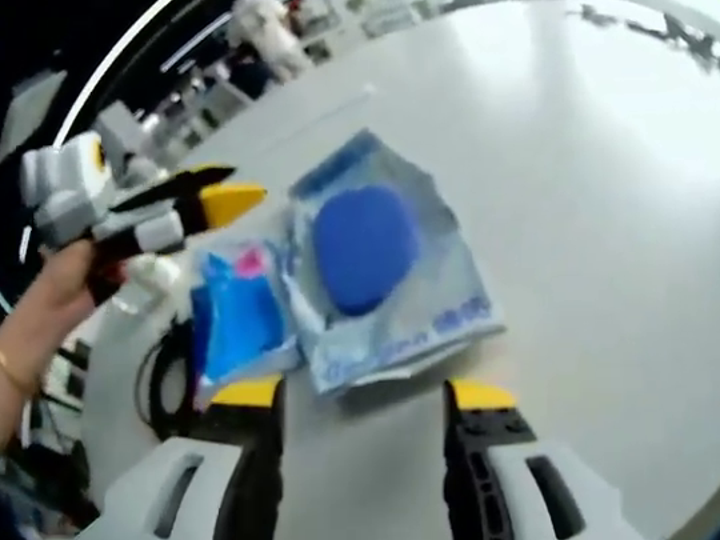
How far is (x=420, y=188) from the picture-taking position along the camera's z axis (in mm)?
186

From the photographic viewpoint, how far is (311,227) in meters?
0.232

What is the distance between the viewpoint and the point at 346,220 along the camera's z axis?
20.6 cm

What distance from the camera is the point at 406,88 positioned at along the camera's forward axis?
1.120ft

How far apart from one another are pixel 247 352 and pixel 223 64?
11.510 ft

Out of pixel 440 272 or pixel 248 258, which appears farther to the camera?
pixel 248 258

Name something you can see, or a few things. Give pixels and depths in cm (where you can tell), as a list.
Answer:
- white bench [614,186]
- pale blue packet [380,279]: 16.6 cm
- bright blue-and-pink pack [236,316]: 19.5 cm

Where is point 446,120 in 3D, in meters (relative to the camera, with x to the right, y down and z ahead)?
(0.089, -0.153, 0.253)

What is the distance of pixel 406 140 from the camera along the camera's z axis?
26.1 cm

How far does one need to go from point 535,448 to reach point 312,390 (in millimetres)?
129

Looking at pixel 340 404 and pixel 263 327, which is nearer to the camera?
pixel 340 404

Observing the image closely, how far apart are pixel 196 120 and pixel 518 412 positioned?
4.137 m

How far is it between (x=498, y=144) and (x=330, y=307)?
0.189m

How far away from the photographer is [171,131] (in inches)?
110.76

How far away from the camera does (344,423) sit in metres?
0.138

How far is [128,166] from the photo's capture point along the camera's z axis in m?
2.045

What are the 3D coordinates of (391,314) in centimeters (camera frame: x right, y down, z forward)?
(1.7, 2.4, 15.5)

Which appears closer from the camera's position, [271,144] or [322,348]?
[322,348]
